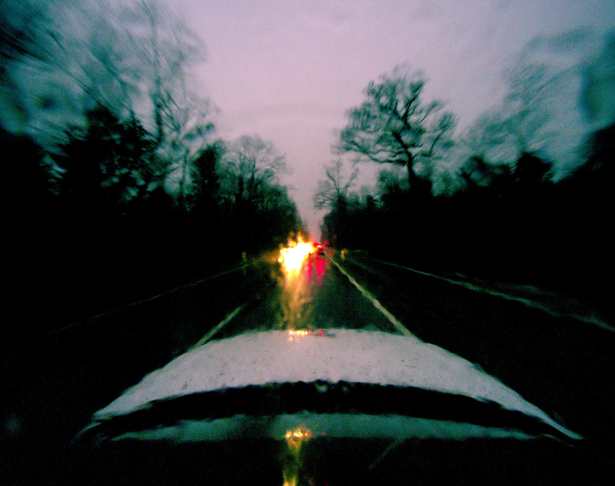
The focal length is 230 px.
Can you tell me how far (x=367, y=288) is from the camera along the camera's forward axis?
23.8 ft

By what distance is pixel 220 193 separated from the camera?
102 feet

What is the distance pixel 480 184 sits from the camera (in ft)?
80.1

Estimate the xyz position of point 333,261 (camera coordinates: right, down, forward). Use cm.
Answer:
(179, 158, 1858)

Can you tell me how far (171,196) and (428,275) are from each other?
86.6 ft

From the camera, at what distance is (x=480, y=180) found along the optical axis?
24190 mm

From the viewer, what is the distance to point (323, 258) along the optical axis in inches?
909

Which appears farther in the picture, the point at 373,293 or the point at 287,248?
the point at 287,248

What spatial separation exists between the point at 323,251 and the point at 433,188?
475 inches

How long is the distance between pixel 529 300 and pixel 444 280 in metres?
3.31

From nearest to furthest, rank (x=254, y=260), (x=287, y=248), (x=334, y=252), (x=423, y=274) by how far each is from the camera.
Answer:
(x=423, y=274) → (x=334, y=252) → (x=254, y=260) → (x=287, y=248)

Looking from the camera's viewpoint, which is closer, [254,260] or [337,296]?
[337,296]

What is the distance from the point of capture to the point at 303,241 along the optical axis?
76.0 ft

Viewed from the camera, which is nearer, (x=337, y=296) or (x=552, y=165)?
(x=337, y=296)

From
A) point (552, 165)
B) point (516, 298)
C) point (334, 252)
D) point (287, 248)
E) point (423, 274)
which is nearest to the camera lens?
point (516, 298)

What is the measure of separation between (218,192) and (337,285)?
27.4m

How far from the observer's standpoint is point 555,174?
1173cm

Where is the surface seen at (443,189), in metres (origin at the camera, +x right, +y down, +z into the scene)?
(17.24, -6.74, 30.15)

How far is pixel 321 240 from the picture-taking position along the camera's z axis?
76.2ft

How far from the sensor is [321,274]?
23.0 m

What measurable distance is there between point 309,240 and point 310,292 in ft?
53.6

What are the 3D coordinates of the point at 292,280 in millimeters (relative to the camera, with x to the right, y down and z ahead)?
(-758, 1541, 9158)

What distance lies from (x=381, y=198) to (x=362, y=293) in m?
31.6
